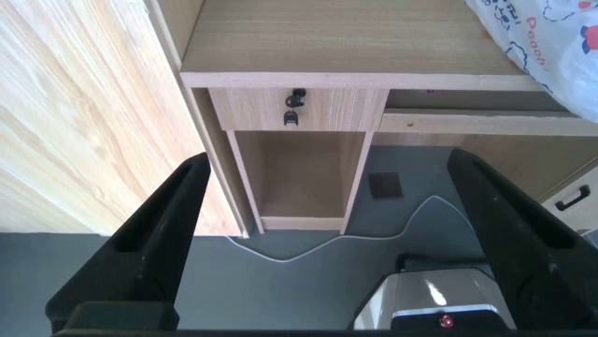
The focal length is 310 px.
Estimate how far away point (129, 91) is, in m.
0.472
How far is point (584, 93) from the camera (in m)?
0.374
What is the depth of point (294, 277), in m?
0.978
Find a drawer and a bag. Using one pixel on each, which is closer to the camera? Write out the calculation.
Drawer: at (339, 109), depth: about 51.9 cm
Bag: at (543, 31), depth: about 37.9 cm
Depths: 37.9 < 51.9
Answer: bag
